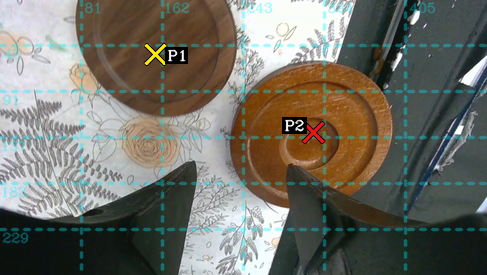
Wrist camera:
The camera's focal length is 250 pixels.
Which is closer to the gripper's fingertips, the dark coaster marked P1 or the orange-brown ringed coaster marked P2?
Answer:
the orange-brown ringed coaster
